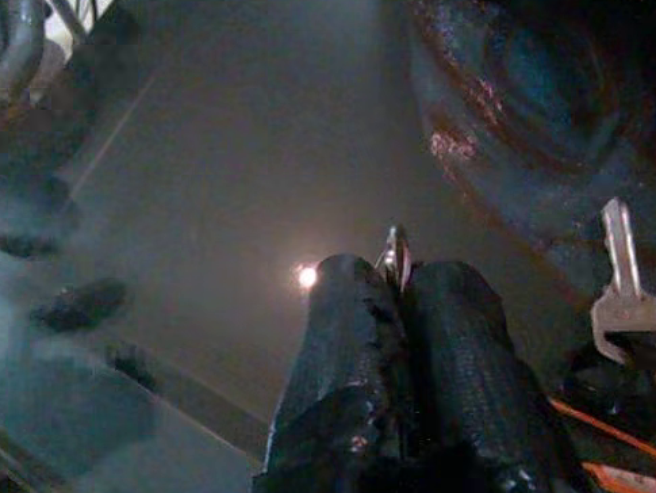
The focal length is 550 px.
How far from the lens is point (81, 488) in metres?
0.173

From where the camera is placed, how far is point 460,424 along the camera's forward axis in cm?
6.0

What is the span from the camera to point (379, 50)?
0.192 m

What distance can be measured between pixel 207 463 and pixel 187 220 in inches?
3.10

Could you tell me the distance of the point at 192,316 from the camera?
0.179m

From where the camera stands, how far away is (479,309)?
7.5cm

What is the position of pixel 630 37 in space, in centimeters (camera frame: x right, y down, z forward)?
(10.0, -6.9, 17.3)

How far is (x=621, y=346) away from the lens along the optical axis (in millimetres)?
142

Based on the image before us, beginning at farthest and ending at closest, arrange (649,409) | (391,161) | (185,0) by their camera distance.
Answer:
1. (185,0)
2. (391,161)
3. (649,409)

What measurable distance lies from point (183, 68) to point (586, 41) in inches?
5.76

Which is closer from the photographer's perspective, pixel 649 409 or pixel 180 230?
pixel 649 409

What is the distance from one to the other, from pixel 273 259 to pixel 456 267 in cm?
9.9

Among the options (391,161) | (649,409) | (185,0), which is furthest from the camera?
(185,0)

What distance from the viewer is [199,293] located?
18.1 cm

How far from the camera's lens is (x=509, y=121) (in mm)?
175

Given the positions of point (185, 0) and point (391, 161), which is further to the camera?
point (185, 0)

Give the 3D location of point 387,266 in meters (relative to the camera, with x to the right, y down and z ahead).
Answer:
(0.011, 0.004, 0.101)

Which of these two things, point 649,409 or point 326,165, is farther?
point 326,165

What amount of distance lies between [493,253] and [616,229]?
3.6 centimetres

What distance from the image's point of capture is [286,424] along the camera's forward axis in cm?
6.3

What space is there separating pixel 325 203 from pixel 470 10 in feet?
0.287

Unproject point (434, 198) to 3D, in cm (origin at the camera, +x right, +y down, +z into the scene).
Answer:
(3.4, -1.5, 17.2)
